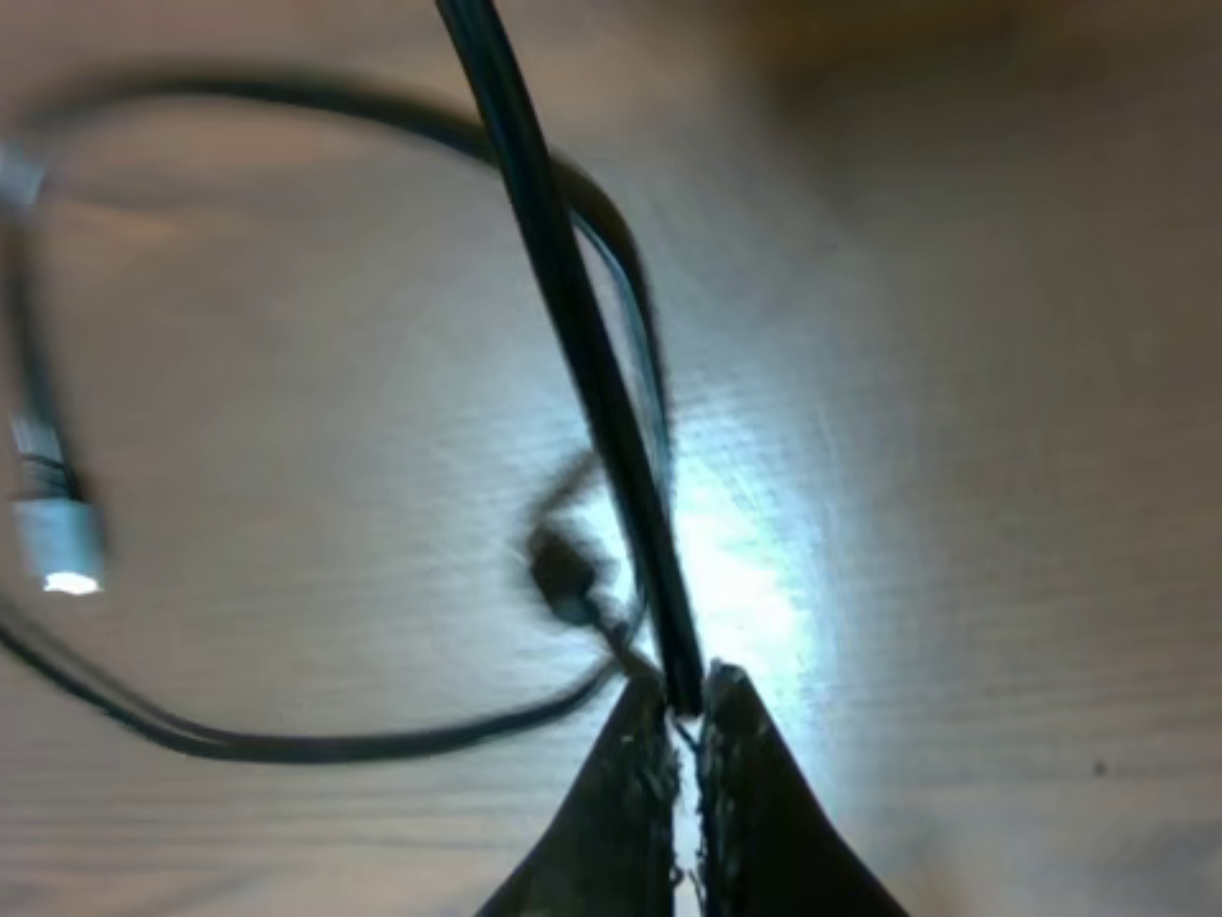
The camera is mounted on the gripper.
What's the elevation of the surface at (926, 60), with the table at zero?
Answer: 0.0 inches
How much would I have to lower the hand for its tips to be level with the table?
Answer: 3.2 inches
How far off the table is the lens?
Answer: 5.9 inches
